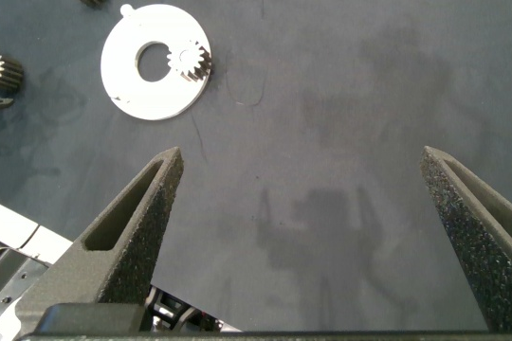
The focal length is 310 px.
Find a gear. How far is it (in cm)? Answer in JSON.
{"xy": [191, 58], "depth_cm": 32.5}
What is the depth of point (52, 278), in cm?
7.1
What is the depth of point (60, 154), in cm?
38.4
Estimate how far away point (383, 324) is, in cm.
32.1
